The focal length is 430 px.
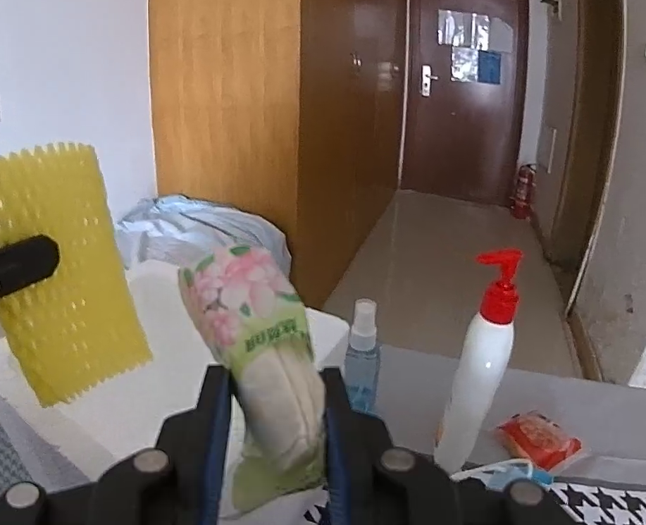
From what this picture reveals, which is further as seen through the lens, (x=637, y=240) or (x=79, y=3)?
(x=637, y=240)

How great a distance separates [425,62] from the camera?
3281mm

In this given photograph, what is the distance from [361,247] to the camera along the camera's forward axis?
2.601 m

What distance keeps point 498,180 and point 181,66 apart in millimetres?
2946

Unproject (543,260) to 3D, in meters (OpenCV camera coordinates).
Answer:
(1.471, -0.017, 2.605)

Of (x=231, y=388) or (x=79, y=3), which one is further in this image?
(x=79, y=3)

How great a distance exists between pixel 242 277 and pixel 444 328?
1871mm

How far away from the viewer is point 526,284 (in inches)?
90.34

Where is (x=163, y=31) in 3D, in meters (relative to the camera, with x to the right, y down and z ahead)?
(-0.540, -0.825, 1.295)

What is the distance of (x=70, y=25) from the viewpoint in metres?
0.979

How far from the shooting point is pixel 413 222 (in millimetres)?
3071

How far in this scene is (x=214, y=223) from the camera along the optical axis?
139.0 cm

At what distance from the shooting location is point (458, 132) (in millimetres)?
3438

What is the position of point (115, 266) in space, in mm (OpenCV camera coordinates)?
(-96, 2, 185)

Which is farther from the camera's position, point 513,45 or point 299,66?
point 513,45

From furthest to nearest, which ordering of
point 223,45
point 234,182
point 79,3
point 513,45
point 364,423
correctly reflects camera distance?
point 513,45 → point 234,182 → point 223,45 → point 79,3 → point 364,423

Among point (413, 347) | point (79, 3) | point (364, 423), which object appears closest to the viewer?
point (364, 423)

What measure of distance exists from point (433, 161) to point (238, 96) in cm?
261.2

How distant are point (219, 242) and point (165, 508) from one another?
126.7 cm

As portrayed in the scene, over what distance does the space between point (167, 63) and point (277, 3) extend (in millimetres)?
465

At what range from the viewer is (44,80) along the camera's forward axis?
3.145ft

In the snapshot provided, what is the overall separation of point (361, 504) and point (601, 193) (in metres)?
2.193

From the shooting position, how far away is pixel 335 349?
0.817 feet
